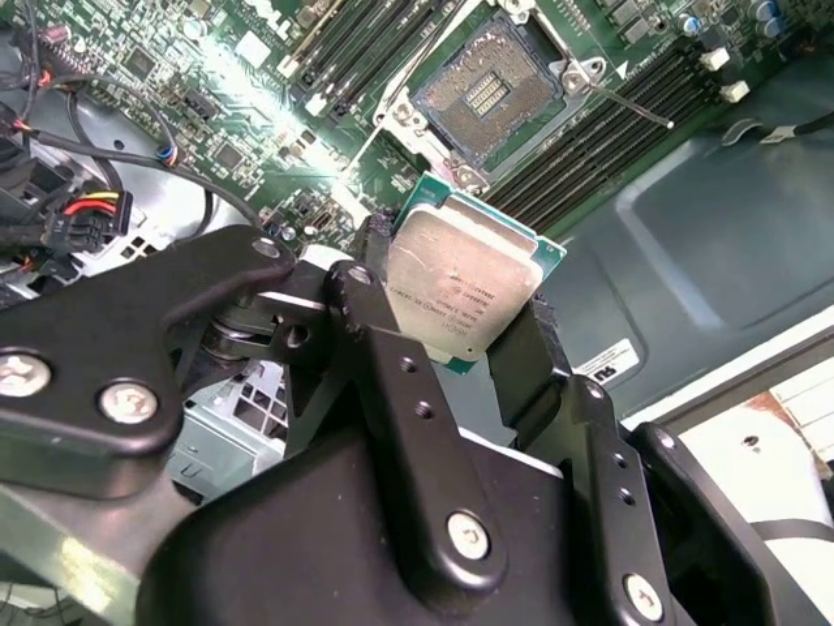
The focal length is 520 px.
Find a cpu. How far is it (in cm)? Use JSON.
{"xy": [463, 279], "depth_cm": 14.6}
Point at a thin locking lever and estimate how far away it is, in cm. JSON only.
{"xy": [640, 112], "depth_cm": 26.1}
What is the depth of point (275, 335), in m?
0.107
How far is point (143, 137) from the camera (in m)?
0.282
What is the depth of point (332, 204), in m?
0.295
